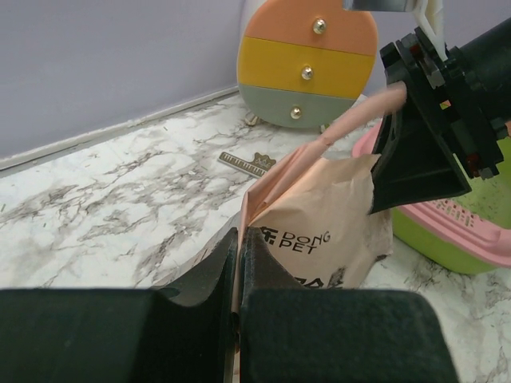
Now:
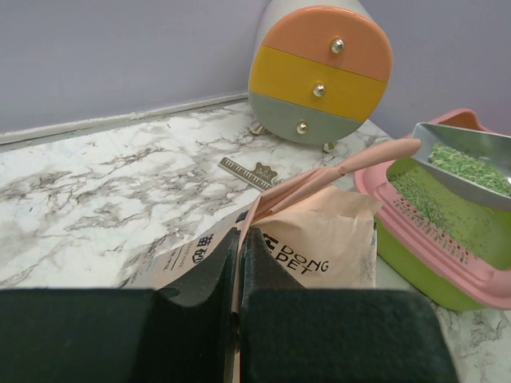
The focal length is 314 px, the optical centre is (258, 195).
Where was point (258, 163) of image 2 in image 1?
[256, 154]
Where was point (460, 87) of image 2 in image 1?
hidden
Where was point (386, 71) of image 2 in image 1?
[372, 44]
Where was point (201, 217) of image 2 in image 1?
[206, 213]
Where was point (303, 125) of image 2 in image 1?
[296, 110]
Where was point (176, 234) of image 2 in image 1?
[184, 231]
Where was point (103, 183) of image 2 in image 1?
[109, 192]
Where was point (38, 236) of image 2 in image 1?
[54, 249]
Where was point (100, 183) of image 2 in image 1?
[106, 193]
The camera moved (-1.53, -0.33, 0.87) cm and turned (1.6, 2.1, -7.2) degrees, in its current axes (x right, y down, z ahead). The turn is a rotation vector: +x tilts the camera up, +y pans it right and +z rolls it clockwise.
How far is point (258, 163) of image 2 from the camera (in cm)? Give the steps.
Match in image 1: (256, 154)
Lens distortion: small
Corrected for the turn = (256, 154) rotated by (-1.6, -2.1, 7.2) degrees = (249, 162)
Parallax in x = 249 - 258 = -9 px, too small to triangulate
Depth ≈ 53.2 cm
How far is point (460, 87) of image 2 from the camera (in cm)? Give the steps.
Match in image 1: hidden, so can't triangulate
Depth ≈ 65.0 cm
